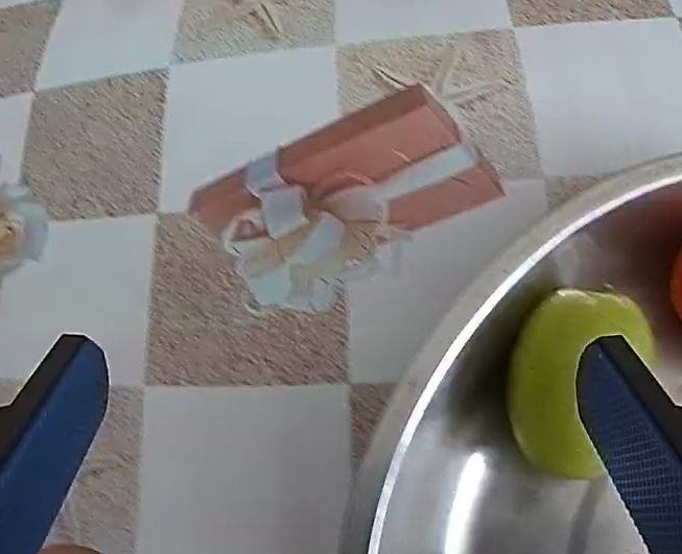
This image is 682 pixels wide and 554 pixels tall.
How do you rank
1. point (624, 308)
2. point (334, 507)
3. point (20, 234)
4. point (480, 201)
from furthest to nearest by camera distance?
point (20, 234) > point (480, 201) > point (334, 507) > point (624, 308)

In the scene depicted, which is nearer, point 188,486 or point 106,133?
point 188,486

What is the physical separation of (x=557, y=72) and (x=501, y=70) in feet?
0.07

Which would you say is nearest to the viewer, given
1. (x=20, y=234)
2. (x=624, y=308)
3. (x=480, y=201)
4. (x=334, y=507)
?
(x=624, y=308)

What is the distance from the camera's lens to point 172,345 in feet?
0.67

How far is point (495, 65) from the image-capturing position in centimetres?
21.3

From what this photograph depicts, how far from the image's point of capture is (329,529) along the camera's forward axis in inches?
6.94

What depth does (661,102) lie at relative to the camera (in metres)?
0.20

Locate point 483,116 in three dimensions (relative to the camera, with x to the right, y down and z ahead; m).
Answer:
(0.048, -0.053, 0.208)

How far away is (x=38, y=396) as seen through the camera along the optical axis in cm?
9.2

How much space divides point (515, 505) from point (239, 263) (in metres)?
0.11

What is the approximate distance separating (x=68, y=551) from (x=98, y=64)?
0.19 m

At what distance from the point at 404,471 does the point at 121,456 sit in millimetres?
94

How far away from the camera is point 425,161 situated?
20.7 centimetres

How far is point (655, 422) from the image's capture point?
87mm

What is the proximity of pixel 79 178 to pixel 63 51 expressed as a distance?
0.226ft

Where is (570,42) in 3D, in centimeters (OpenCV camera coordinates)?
(8.4, -8.3, 21.0)

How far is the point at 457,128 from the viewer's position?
20.8cm

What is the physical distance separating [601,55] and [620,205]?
0.07 m

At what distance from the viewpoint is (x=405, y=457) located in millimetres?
152

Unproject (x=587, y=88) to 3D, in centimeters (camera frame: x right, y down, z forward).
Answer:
(8.6, -6.3, 20.4)

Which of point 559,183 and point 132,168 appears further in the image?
point 132,168

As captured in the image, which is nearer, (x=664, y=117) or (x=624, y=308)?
(x=624, y=308)
